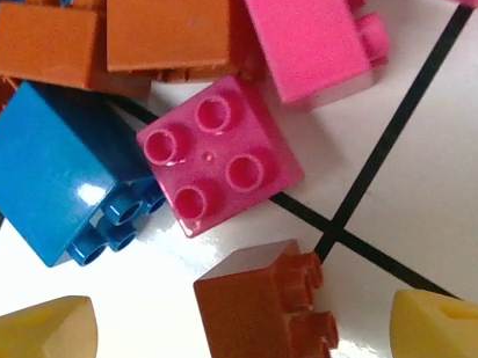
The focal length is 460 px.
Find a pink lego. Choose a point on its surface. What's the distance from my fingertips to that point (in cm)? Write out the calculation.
Where the fingertips would meet: at (240, 317), depth ≈ 9.3 cm
Pink lego: at (219, 155), depth ≈ 11.4 cm
Ahead = object depth − fingertip depth = 11.4 − 9.3 = 2.1 cm
Right of the fingertips ≈ -0.5 cm
Down from the fingertips ≈ -3.3 cm
Straight-line distance = √(ahead² + right² + down²) = √(2.1² + (-0.5)² + (-3.3)²) = 3.9 cm
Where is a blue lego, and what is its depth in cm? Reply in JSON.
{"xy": [59, 163], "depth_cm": 11.6}
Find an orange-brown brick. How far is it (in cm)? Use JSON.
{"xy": [268, 340], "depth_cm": 9.9}
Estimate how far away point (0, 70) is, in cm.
12.0
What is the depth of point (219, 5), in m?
0.101
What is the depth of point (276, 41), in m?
0.097
